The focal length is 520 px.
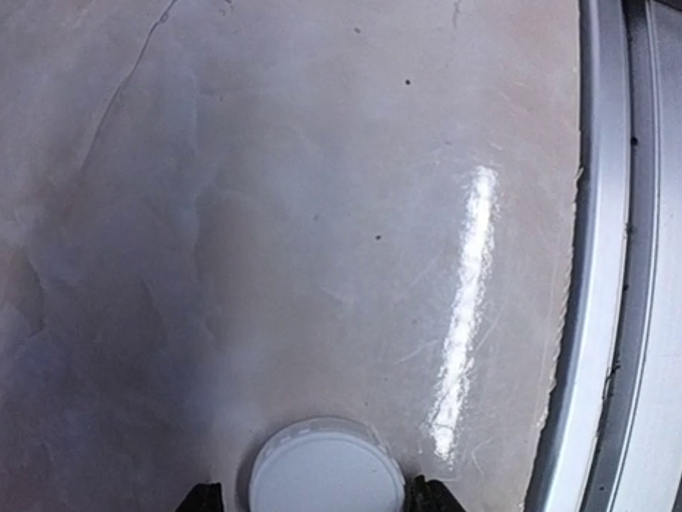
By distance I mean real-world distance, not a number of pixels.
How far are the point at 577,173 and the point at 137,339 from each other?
103mm

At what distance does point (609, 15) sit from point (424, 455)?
0.118 meters

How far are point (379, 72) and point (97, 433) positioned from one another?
0.100 metres

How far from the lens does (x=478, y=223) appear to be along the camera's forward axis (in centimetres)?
10.7

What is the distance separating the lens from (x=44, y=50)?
107 mm

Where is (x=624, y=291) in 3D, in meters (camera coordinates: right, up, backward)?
(0.064, -0.008, -0.106)

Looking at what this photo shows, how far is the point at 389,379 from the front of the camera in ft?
0.336

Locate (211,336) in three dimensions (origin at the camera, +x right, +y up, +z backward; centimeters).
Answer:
(-2.6, -1.6, -10.2)

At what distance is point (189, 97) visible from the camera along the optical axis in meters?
0.107

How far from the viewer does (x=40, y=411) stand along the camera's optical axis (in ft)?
0.321

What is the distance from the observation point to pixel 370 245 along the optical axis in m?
0.105

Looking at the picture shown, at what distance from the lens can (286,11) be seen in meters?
0.110

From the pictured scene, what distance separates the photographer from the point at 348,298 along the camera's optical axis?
10.4cm

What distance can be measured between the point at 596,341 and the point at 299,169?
2.94 inches

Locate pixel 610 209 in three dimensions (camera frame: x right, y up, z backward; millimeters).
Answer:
(62, 11, -108)

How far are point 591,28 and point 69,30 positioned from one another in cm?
13.2

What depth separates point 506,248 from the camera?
106 mm

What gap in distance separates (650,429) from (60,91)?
0.524 feet
